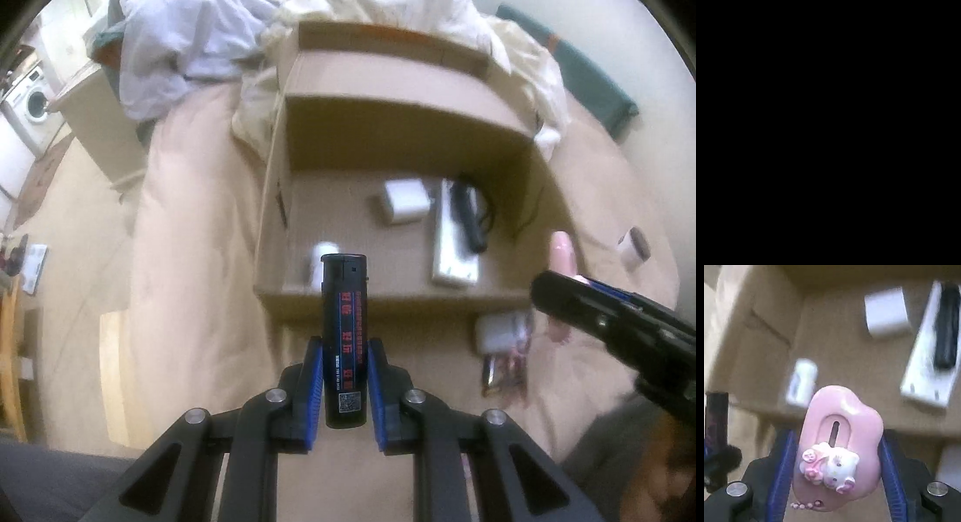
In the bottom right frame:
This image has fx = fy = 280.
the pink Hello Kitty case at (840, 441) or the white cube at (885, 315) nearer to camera Closer: the pink Hello Kitty case
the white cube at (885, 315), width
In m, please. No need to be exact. Just about 0.04 m.
